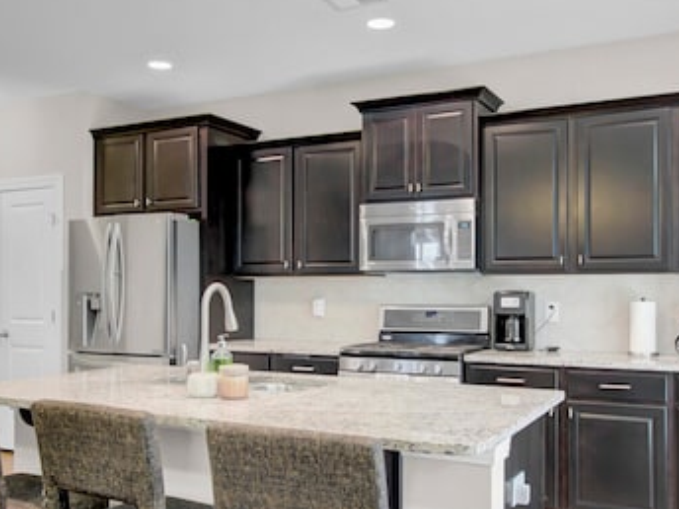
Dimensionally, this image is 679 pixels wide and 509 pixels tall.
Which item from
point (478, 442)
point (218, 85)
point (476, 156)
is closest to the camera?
point (478, 442)

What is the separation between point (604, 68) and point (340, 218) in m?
1.84

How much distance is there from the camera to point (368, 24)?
4173 mm

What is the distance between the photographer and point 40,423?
193 centimetres

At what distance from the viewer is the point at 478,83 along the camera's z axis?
488cm

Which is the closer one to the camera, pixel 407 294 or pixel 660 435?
pixel 660 435

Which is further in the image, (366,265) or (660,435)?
(366,265)

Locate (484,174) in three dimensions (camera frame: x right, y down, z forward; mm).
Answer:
(851, -465, 4450)

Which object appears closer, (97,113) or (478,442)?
(478,442)

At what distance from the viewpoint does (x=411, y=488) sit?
206 cm

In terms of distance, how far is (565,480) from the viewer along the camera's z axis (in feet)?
12.8

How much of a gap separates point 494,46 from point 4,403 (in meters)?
3.44

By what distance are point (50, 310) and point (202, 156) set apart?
1692mm

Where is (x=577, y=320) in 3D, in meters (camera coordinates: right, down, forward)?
(1.42, 0.40, 4.48)

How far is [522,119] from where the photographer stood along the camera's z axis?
4.37 m

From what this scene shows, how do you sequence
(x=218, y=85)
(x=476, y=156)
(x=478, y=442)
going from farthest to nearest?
(x=218, y=85) → (x=476, y=156) → (x=478, y=442)

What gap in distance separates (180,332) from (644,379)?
283 cm

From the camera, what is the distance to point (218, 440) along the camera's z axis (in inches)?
63.9

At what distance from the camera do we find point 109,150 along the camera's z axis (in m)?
5.54

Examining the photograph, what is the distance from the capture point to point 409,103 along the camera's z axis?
15.0 feet

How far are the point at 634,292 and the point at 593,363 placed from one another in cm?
73

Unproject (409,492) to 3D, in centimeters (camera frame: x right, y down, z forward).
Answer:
(20, 66, 206)

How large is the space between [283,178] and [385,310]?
3.76 ft
